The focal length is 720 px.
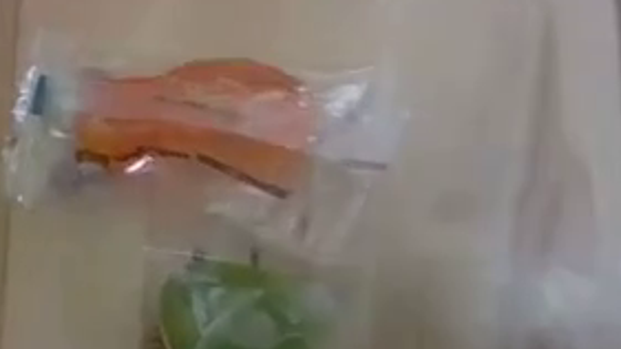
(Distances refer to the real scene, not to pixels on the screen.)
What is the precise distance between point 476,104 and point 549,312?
0.127 feet

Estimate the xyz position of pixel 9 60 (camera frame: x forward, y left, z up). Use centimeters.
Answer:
(15.5, 6.7, 2.6)

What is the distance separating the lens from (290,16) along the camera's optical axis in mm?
149

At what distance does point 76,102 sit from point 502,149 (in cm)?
8.5

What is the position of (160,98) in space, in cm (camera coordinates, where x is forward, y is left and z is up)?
(14.8, 3.1, 1.6)

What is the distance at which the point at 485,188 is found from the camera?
0.14m

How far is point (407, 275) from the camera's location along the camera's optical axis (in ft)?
0.44

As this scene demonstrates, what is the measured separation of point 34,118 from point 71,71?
0.043ft

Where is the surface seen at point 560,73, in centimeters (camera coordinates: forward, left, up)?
(14.0, -4.2, 1.7)

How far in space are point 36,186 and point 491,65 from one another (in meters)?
0.09

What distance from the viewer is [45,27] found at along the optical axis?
0.16 m

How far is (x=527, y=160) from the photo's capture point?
137mm

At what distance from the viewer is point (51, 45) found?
0.508ft

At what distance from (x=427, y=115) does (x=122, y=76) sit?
0.06m

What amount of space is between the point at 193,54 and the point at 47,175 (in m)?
0.04

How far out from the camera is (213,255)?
0.14 metres

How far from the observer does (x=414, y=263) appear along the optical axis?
134 millimetres

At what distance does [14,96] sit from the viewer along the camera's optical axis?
0.15 meters
